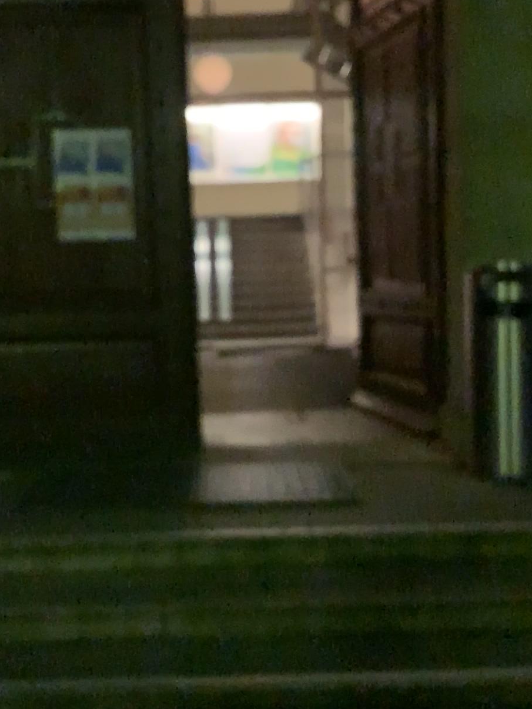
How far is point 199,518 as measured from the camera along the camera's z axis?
4.15 m

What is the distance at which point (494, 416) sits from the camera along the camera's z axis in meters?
4.65

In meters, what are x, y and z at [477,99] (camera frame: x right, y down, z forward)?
(1.10, -1.33, 4.97)

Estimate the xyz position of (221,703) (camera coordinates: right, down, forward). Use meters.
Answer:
(-0.15, 1.17, 3.26)

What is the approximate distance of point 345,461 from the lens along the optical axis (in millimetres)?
4940

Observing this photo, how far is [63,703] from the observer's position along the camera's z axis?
3265 mm

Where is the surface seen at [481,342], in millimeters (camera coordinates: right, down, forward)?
(1052, -62, 4719)

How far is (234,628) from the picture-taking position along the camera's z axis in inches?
142

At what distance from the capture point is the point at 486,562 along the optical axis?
12.6 feet

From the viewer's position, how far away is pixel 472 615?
3.62 meters

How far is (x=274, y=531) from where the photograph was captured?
4013 millimetres

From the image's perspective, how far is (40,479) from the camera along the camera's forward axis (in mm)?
4723
